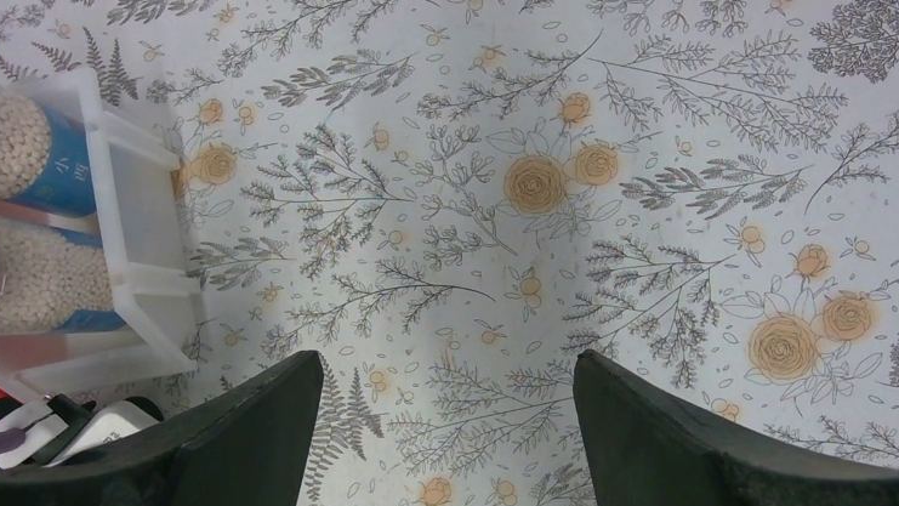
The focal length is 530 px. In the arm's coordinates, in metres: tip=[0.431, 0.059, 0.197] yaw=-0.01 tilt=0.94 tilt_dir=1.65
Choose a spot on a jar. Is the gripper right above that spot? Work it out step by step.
Jar: pixel (9, 152)
Where the gripper would land: (486, 343)
Error right in the picture: about -0.231 m
Error up in the picture: about 0.099 m
Picture right, in the arm's axes = (cos(yaw), sin(yaw)) = (cos(-0.01), sin(-0.01)) = (1.000, -0.010)
Picture up, in the arm's axes = (-sin(yaw), cos(yaw)) = (0.010, 1.000)
Move = error right * picture right + error up * picture up = -0.231 * (1.000, -0.010) + 0.099 * (0.010, 1.000) = (-0.230, 0.101) m
Target = tip + move = (0.431, 0.059) + (-0.230, 0.101) = (0.201, 0.160) m
Distance to move = sqrt((-0.230)^2 + 0.101^2) = 0.251 m
Lined up (within 0.02 m)? 0.251 >= 0.02, so no
